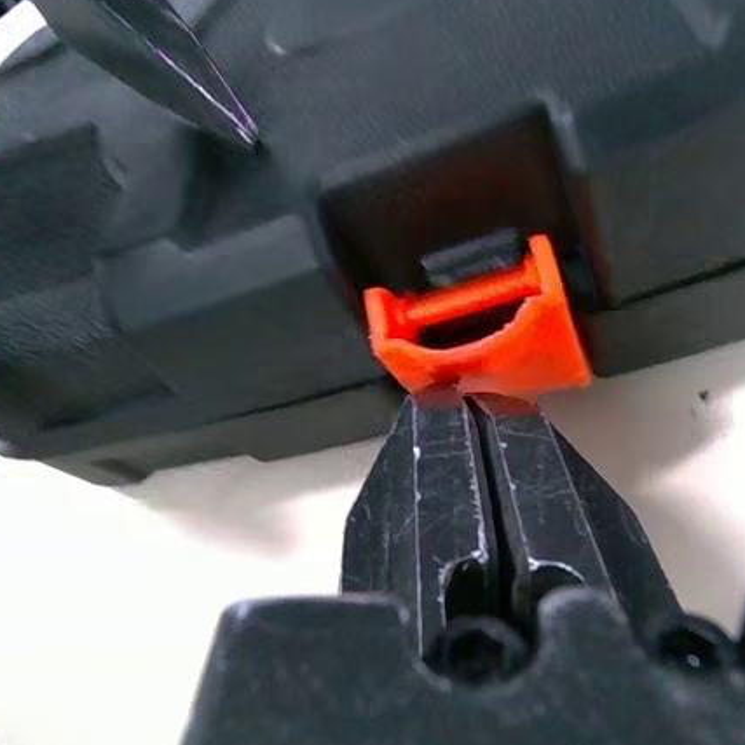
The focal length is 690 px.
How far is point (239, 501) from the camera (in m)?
0.16
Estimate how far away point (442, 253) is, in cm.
10.7
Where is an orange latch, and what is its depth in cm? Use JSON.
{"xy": [533, 355], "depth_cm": 9.8}
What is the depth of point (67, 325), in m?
0.13
